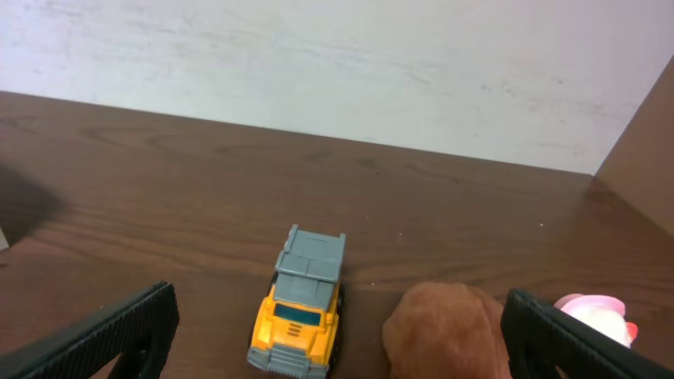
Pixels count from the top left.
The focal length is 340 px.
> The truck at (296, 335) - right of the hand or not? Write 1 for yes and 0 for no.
0
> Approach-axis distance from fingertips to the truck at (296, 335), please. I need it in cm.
9.2
